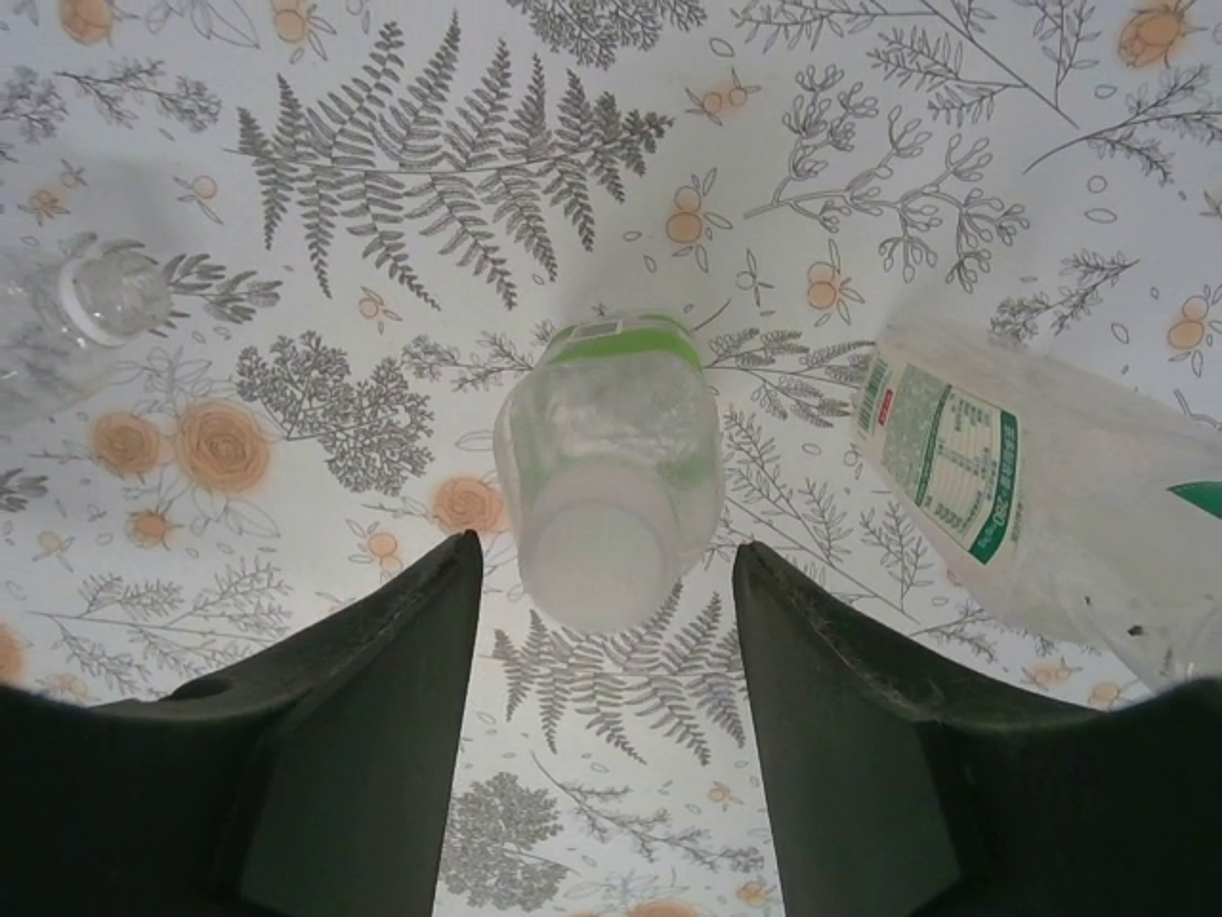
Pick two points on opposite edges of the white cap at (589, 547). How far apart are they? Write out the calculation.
Real size ≈ 3.5 cm
Edge pixels: (520, 547), (676, 547)
Size in the image = 676 - 520 = 156 px
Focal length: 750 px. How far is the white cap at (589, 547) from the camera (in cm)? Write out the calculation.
Distance = focal length · real size / size in the image = 750 · 3.5 / 156 = 16.8 cm
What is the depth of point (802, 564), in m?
0.322
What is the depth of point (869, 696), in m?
0.072
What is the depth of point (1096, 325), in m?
0.283
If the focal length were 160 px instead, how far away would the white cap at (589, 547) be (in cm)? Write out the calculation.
Distance = focal length · real size / size in the image = 160 · 3.5 / 156 = 3.6 cm
